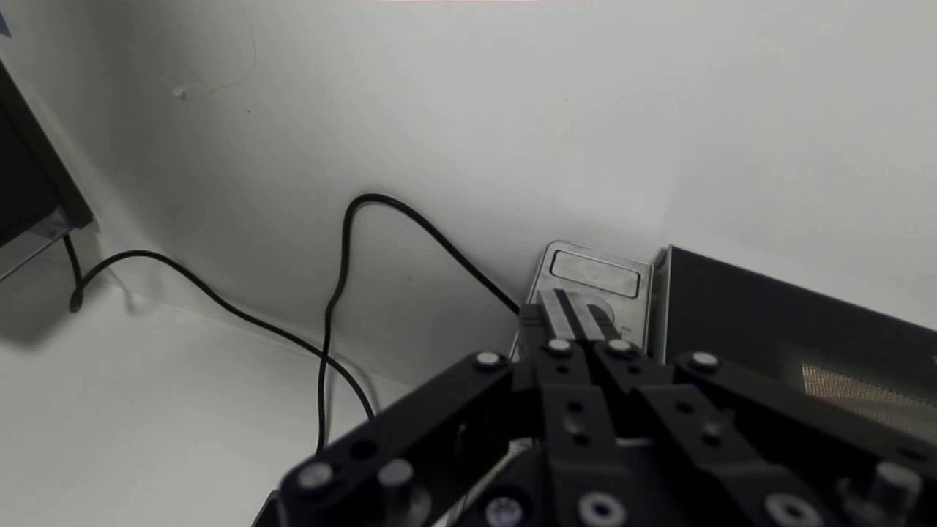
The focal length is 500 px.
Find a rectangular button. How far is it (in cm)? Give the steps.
Pixel: (594, 273)
Endpoints: (553, 261), (638, 285)
Span in pixels = sqrt((638 - 553)^2 + (285 - 261)^2) = 88 px
True span: about 6.0 cm
Distance from the camera = focal length * true span / span in pixels = 500 * 6.0 / 88 = 34.1 cm
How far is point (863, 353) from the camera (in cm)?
30.4
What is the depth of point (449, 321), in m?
0.515
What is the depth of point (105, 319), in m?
0.685
